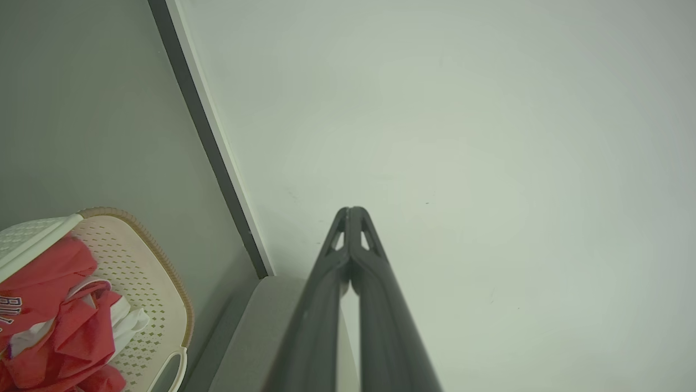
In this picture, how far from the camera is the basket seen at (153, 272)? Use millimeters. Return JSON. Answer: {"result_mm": 394}
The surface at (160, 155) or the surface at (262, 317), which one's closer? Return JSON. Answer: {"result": "surface at (160, 155)"}
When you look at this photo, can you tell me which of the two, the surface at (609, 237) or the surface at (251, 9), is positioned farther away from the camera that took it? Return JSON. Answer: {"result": "surface at (609, 237)"}
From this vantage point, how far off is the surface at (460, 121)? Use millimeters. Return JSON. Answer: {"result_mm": 604}
